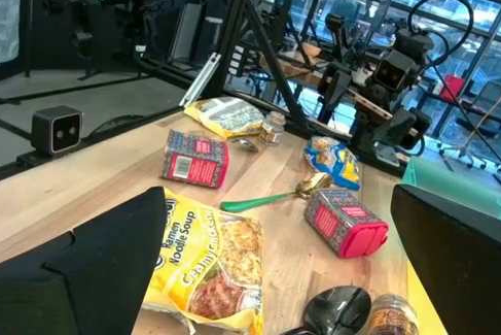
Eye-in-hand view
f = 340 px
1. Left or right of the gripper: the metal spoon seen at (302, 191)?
Right
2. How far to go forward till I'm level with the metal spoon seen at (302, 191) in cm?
~34.8 centimetres
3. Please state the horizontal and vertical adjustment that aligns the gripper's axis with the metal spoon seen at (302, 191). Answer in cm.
Right 5.9 centimetres, down 18.0 centimetres
